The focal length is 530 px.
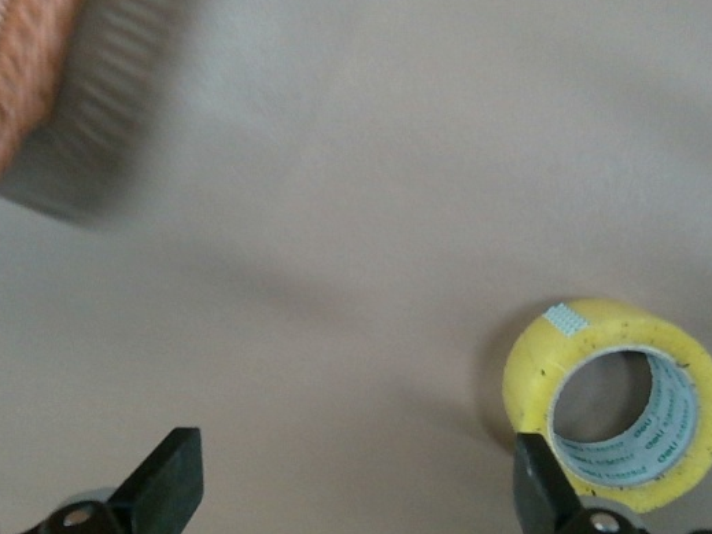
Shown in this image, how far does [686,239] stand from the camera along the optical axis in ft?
0.974

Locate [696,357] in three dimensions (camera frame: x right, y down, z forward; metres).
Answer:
(0.176, 0.047, 0.263)

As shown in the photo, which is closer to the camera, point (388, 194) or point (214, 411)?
point (388, 194)

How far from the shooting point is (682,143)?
11.37 inches

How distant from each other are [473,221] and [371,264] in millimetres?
65

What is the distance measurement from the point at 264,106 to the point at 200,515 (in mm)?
258

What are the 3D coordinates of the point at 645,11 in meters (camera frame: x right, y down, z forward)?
(0.160, -0.142, 0.280)

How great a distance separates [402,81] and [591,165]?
0.118 m

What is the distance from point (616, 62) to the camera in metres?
0.285

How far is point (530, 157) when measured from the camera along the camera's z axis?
11.71 inches

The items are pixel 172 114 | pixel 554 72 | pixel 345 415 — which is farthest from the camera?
pixel 345 415

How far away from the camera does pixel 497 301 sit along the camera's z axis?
31.2 centimetres

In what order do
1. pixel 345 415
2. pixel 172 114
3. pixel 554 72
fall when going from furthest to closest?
pixel 345 415 → pixel 172 114 → pixel 554 72

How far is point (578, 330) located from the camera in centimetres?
26.7

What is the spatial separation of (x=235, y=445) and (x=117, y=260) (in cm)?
13.4

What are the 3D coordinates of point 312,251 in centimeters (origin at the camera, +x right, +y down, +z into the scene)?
(-2.5, -0.9, 31.6)

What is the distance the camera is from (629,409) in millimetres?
316

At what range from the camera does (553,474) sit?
12.1cm

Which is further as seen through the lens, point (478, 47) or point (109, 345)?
point (109, 345)

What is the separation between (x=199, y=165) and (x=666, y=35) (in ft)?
0.898

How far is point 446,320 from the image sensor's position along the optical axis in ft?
1.037

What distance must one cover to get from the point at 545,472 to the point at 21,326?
1.080ft

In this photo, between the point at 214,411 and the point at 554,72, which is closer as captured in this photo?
the point at 554,72
